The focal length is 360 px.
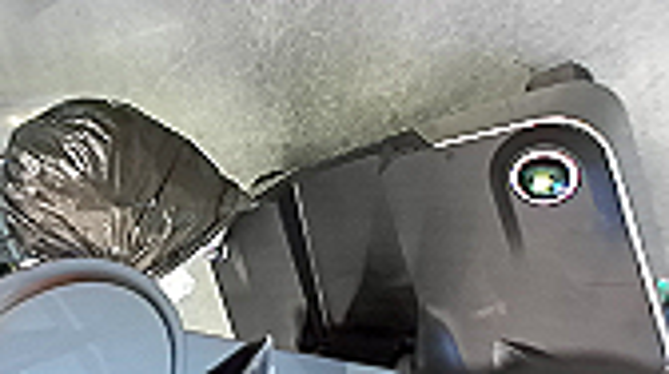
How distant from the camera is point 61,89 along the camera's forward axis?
4.433ft

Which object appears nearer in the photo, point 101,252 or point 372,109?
point 101,252

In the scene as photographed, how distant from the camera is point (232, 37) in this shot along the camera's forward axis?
831 mm

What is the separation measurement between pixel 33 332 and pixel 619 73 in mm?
690

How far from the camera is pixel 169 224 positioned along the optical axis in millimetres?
478

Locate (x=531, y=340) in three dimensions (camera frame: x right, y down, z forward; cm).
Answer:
(21.0, 16.3, 38.1)

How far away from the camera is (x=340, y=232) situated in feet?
1.809

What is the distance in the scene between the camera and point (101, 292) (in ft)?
0.867

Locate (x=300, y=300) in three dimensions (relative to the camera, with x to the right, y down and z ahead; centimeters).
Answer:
(-5.3, 18.2, 57.5)

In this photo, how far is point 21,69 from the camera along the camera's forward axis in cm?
148.1

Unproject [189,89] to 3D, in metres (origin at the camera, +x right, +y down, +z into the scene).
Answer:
(-0.390, -0.264, 0.972)

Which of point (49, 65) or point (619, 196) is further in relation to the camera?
point (49, 65)

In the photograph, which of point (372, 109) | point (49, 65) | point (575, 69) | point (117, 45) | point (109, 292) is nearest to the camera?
point (109, 292)

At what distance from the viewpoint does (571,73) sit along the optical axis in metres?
0.439

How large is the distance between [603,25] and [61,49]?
5.090 ft

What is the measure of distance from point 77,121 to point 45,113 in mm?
40

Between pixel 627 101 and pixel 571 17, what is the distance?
0.141 meters

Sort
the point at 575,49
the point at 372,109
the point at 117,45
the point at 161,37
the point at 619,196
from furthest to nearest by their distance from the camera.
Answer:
the point at 117,45 → the point at 161,37 → the point at 372,109 → the point at 575,49 → the point at 619,196

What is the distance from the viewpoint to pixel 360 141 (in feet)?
2.433

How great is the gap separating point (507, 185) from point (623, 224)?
97 mm

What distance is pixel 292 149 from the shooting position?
844 millimetres

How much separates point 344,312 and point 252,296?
184mm

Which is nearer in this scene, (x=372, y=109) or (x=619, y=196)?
(x=619, y=196)
